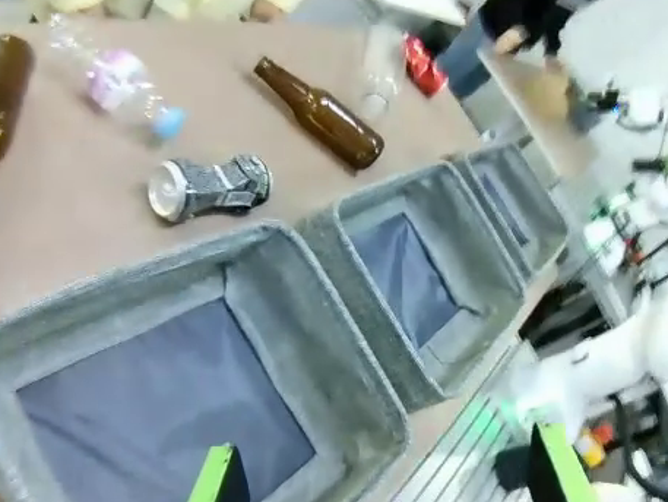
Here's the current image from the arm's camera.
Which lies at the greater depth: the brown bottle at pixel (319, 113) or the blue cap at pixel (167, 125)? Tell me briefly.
the brown bottle
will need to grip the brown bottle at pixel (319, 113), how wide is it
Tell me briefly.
Looks like 53 millimetres.
